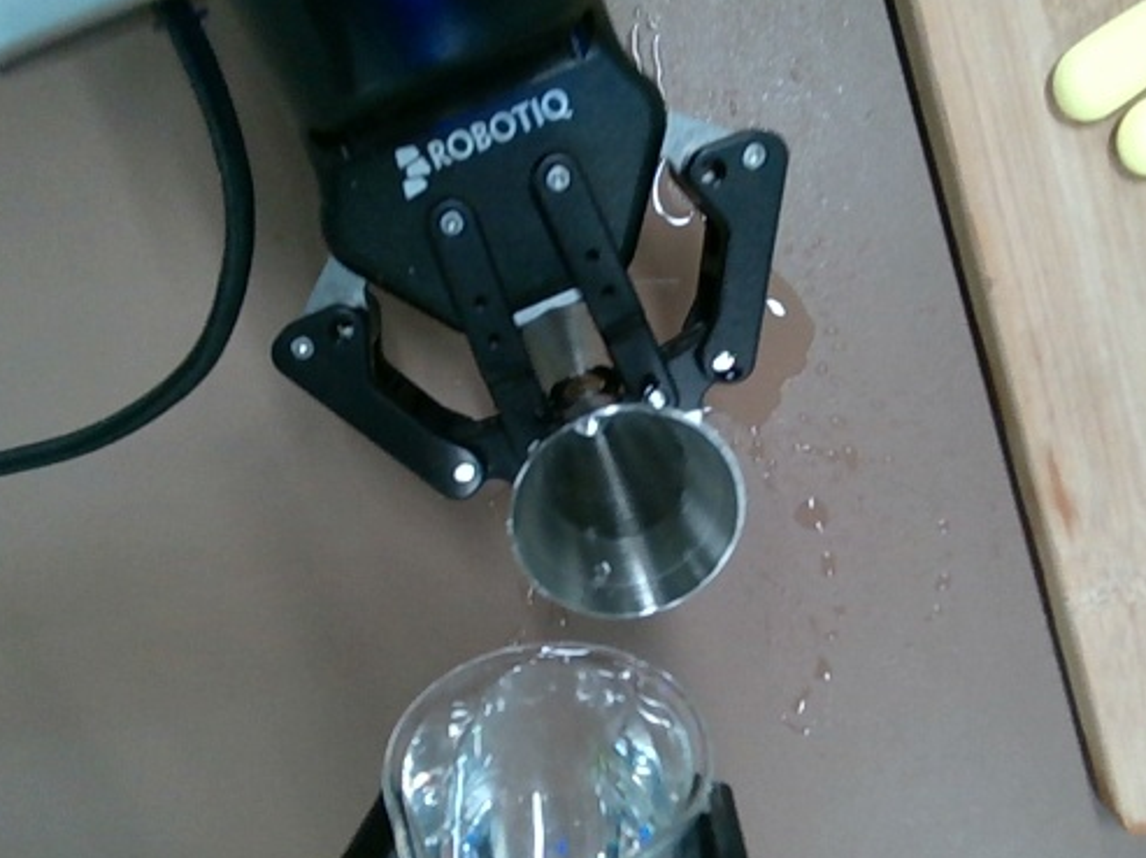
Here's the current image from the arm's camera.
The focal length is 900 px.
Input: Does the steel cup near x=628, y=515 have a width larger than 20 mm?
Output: Yes
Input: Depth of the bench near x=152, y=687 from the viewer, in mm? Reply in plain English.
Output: Relative to the camera, the bench near x=152, y=687 sits at a depth of 326 mm.
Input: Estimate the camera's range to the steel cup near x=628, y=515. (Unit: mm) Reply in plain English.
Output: Measured from the camera, the steel cup near x=628, y=515 is 185 mm away.
